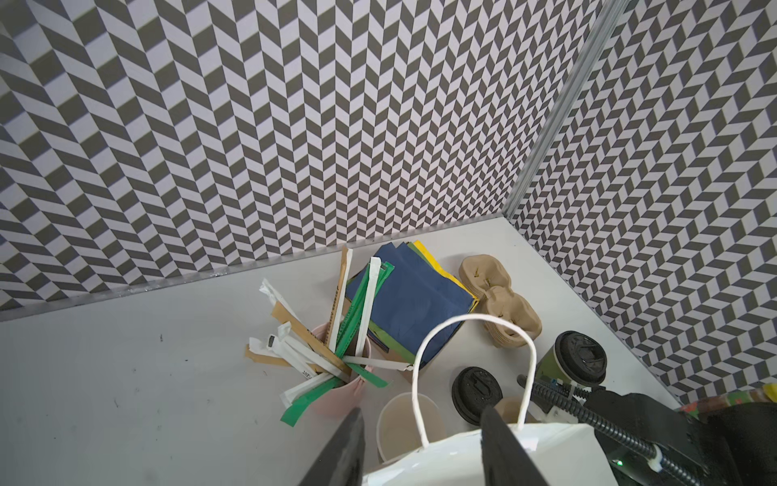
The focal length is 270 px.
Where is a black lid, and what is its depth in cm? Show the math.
Pixel: (476, 392)
Endpoints: (458, 411), (490, 374)
Size in pixels = sqrt((490 - 458)^2 + (411 - 374)^2) = 49 px
Actual size: about 8.3 cm
Distance = focal length * actual size / size in pixels = 270 * 8.3 / 49 = 45.7 cm
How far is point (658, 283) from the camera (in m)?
0.609
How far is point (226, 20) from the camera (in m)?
0.330
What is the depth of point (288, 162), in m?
0.478
